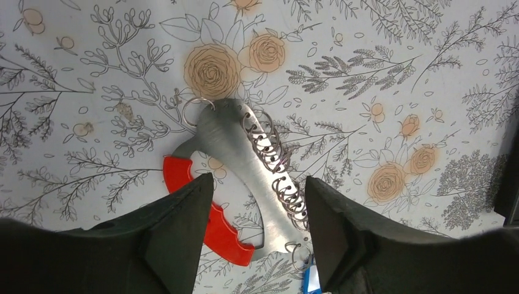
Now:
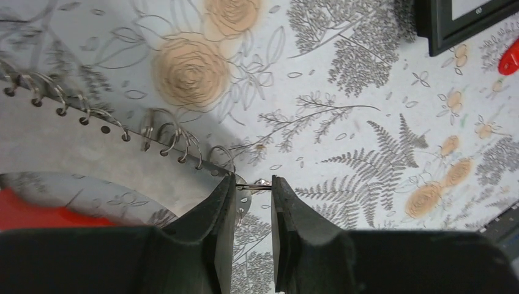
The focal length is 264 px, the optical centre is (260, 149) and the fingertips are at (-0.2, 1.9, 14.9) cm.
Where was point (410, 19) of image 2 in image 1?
[492, 200]
